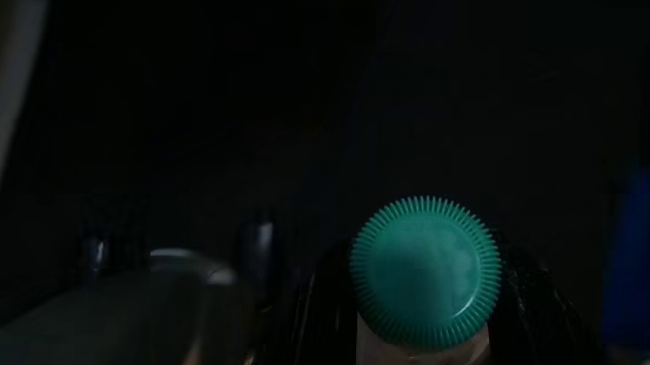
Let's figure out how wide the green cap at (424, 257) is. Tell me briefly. Side to side, the width of the green cap at (424, 257) is about 2.6 cm.
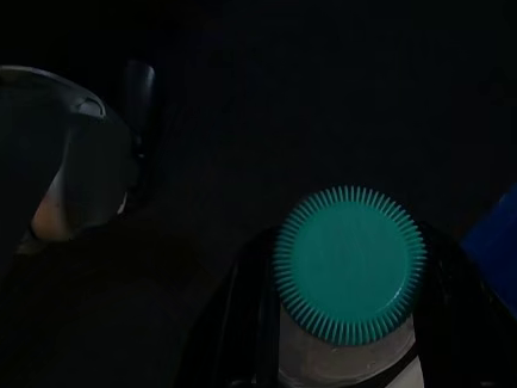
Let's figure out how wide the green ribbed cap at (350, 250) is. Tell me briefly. Side to side, the width of the green ribbed cap at (350, 250) is about 2.6 cm.
